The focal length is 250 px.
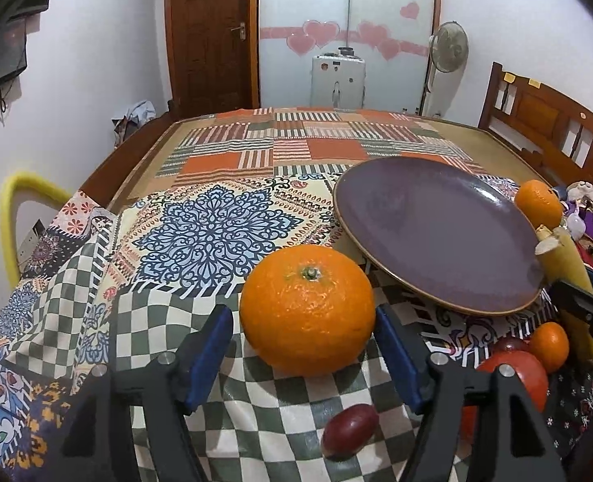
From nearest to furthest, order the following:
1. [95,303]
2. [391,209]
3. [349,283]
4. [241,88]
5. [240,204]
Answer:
[349,283] < [95,303] < [391,209] < [240,204] < [241,88]

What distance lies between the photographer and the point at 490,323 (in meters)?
0.12

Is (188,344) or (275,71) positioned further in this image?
(275,71)

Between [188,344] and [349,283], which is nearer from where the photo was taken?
[188,344]

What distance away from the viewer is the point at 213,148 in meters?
0.77

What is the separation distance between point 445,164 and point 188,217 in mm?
272

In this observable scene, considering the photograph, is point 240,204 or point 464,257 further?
point 240,204

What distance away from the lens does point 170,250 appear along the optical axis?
7.10 inches

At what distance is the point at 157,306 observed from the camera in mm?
130

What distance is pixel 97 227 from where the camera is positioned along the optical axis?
351mm

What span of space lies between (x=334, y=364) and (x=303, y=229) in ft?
0.40

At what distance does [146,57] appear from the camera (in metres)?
1.50

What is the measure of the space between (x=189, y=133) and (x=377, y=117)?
864 mm

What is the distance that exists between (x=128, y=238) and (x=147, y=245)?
0.03 meters

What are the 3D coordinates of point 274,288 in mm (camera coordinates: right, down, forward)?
(-8, 19, 96)

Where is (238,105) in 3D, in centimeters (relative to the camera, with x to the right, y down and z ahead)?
(-61.4, -140.4, 229.0)

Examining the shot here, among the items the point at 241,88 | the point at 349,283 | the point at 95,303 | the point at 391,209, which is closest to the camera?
the point at 349,283

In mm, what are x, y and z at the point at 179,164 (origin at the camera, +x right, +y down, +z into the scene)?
(-371, -243, 707)

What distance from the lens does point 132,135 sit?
2.179ft

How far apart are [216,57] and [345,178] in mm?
2589

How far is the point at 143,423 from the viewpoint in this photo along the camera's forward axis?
8.5cm

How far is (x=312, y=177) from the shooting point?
0.26 meters

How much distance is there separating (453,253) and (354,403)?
129 millimetres
